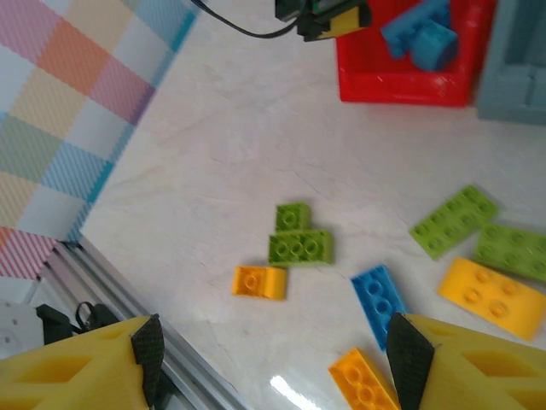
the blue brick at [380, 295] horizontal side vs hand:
Right
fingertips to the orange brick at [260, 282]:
9.9 inches
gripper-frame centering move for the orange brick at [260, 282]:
0.4 inches to the left and 5.8 inches down
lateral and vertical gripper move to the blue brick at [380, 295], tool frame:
3.5 inches to the right and 4.5 inches down
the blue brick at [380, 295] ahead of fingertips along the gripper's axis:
5.8 inches
